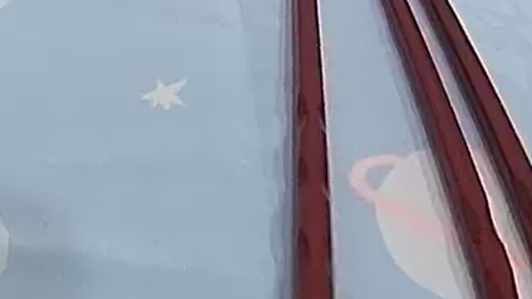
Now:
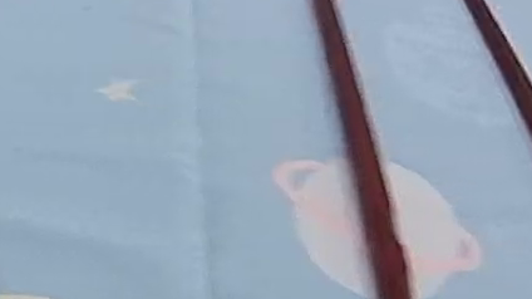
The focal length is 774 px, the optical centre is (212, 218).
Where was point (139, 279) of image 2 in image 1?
out of view
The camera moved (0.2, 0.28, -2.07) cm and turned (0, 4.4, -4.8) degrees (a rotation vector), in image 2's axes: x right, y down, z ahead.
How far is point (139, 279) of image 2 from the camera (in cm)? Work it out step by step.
Same point in image 1: out of view, so can't triangulate
Estimated depth ≈ 16.4 cm
